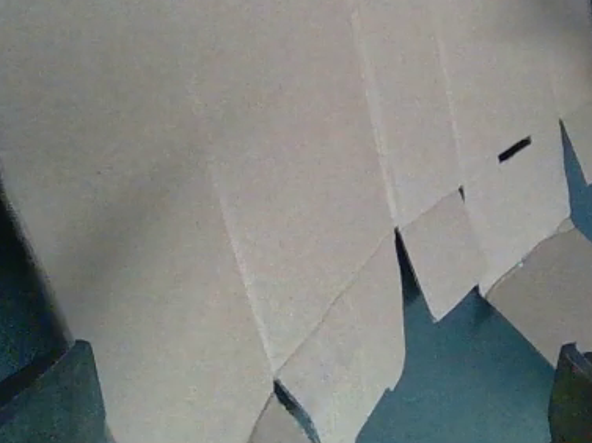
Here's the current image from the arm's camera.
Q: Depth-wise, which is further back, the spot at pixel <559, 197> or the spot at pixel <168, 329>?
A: the spot at pixel <559, 197>
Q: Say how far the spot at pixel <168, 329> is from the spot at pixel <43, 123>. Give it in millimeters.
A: 60mm
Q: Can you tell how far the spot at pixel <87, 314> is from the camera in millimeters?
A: 145mm
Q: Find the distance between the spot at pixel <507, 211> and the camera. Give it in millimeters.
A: 288mm
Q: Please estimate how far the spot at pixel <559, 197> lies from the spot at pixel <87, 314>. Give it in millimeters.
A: 268mm
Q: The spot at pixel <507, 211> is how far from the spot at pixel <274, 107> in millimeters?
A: 155mm
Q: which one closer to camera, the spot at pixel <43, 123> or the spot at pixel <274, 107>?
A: the spot at pixel <43, 123>
